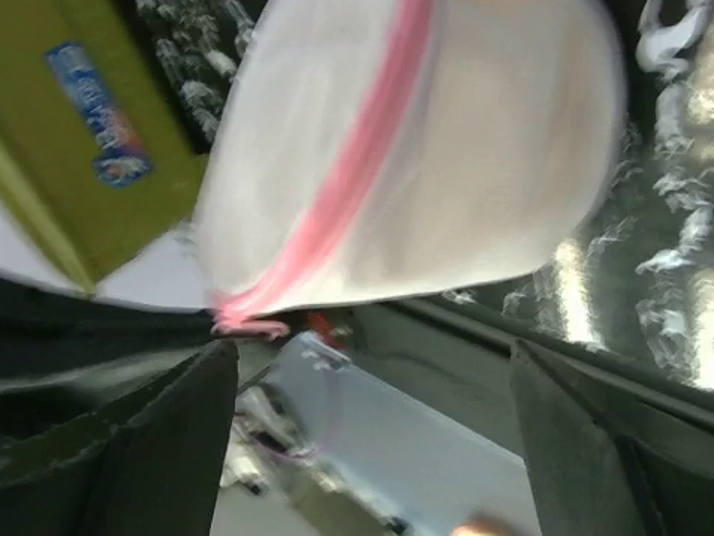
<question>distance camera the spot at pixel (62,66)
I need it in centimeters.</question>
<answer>47.5 cm</answer>
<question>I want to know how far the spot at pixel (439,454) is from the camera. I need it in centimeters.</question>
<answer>61.4 cm</answer>
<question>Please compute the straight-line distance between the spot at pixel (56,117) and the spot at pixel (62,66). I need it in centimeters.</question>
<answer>4.1 cm</answer>
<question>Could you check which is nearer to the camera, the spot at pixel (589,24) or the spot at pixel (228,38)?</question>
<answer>the spot at pixel (589,24)</answer>
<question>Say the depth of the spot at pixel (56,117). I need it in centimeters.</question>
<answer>47.6 cm</answer>
